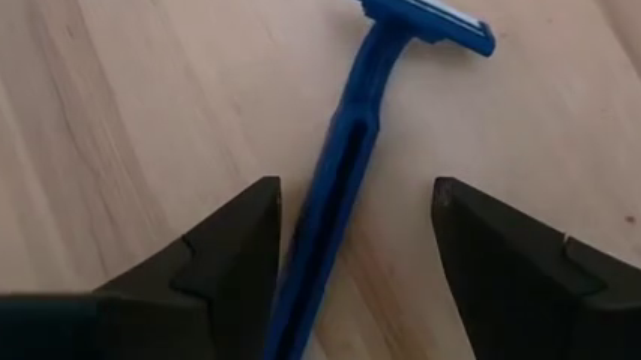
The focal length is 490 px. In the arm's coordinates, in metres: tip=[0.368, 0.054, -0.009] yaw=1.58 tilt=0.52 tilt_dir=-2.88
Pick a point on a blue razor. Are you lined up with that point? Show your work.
Blue razor: at (361, 129)
Going straight down, the gripper lands at: (361, 203)
Error right in the image ≈ 0.000 m
Error up in the image ≈ 0.016 m
Image right, in the arm's axes = (cos(yaw), sin(yaw)) = (cos(1.58), sin(1.58)) = (-0.009, 1.000)
Image up, in the arm's axes = (-sin(yaw), cos(yaw)) = (-1.000, -0.009)
Move = error right · image right + error up · image up = 0.000 · (-0.009, 1.000) + 0.016 · (-1.000, -0.009) = (-0.016, 0.000) m
Goal = tip + move = (0.368, 0.054) + (-0.016, 0.000) = (0.352, 0.054) m
Length of the move = √((-0.016)² + 0.000²) = 0.016 m
Lined up (within 0.02 m)? 0.016 < 0.02, so yes
